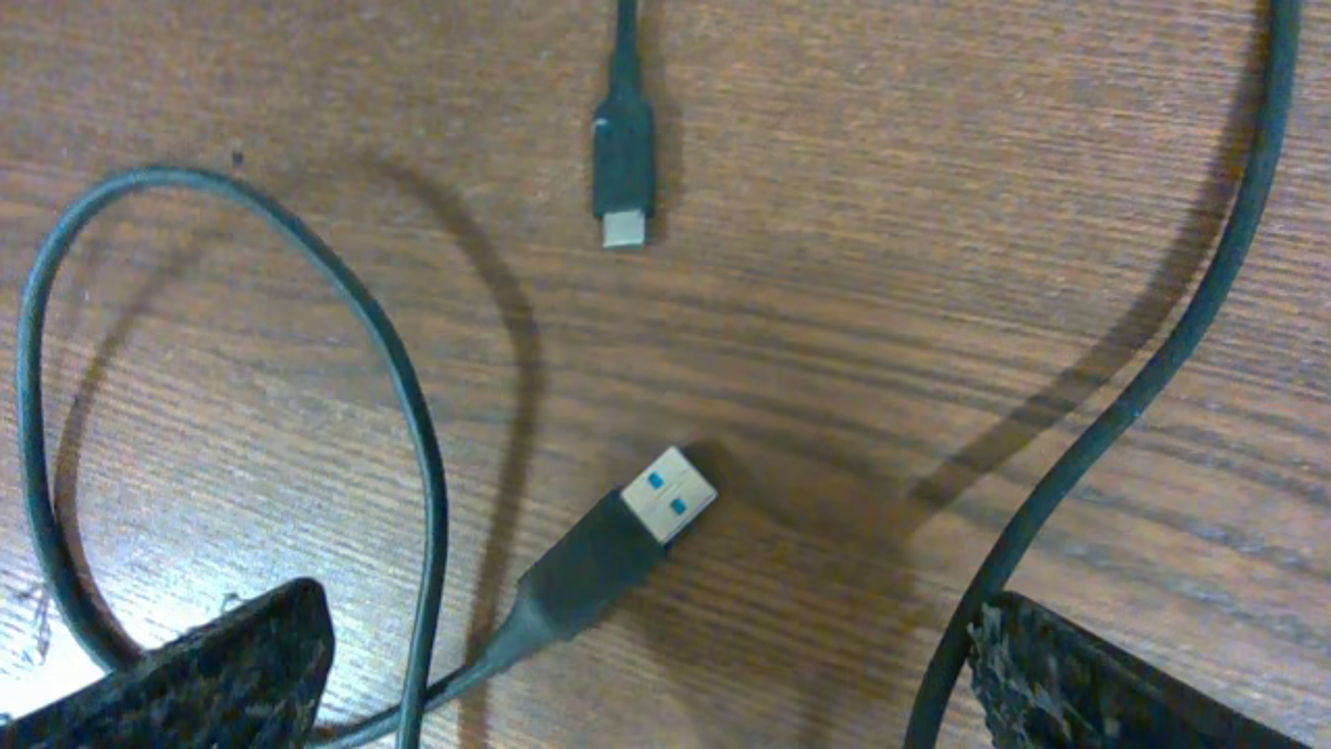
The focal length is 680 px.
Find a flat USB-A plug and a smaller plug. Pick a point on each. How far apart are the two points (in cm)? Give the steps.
Flat USB-A plug: pixel (660, 496), depth ≈ 12.6 cm
Smaller plug: pixel (624, 186), depth ≈ 14.0 cm
Gap in the image plane ≈ 6.2 cm
Depth gap = 14.0 − 12.6 = 1.4 cm
Straight-line distance = √(gap in the image plane² + depth gap²) = √(6.2² + 1.4²) = 6.4 cm
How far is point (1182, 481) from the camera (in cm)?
11.4
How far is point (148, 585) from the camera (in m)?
0.14
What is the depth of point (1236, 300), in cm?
11.9
